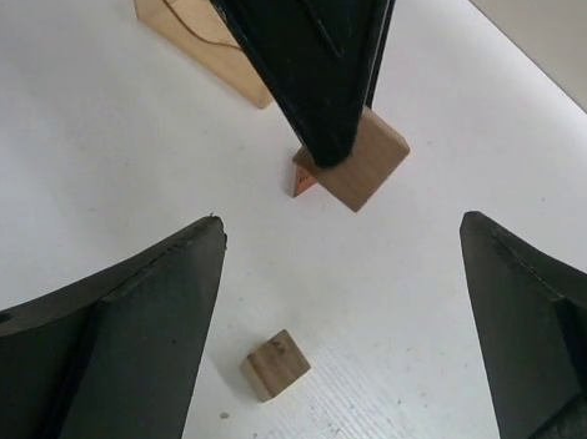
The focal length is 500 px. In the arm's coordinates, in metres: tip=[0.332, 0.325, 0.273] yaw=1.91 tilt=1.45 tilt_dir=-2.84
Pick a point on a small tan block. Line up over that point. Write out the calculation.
Small tan block: at (275, 363)
Where the gripper would land: (266, 353)
Error right in the picture ≈ 0.006 m
Error up in the picture ≈ -0.005 m
Picture right, in the arm's axes = (cos(yaw), sin(yaw)) = (cos(1.91), sin(1.91)) = (-0.333, 0.943)
Picture up, in the arm's axes = (-sin(yaw), cos(yaw)) = (-0.943, -0.333)
Move = error right × picture right + error up × picture up = 0.006 × (-0.333, 0.943) + (-0.005) × (-0.943, -0.333) = (0.003, 0.007) m
New position = tip + move = (0.332, 0.325) + (0.003, 0.007) = (0.335, 0.332) m
Distance to move = √(0.003² + 0.007²) = 0.008 m
Lined up before moving (within 0.02 m)? 0.008 < 0.02, so yes
